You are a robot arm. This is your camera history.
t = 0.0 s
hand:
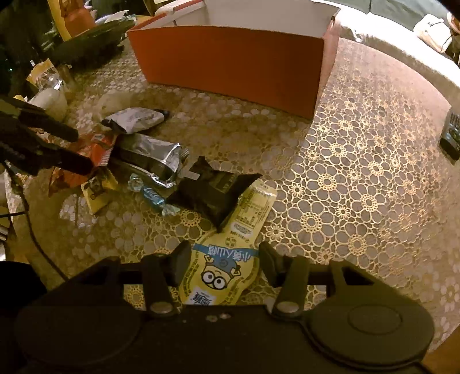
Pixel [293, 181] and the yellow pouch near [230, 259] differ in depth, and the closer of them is the yellow pouch near [230, 259].
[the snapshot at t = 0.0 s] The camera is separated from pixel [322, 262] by 16 cm.
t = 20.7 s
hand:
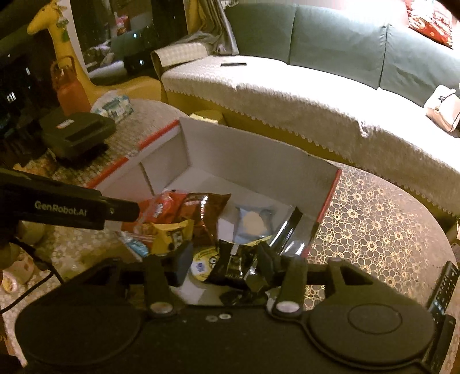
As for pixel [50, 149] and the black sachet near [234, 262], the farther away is pixel [50, 149].
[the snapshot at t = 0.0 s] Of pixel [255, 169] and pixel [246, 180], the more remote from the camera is pixel [255, 169].
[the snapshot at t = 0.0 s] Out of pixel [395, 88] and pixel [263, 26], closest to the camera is pixel [395, 88].
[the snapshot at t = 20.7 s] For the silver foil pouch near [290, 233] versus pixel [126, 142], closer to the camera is the silver foil pouch near [290, 233].
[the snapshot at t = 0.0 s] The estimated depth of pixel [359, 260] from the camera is 15 cm.
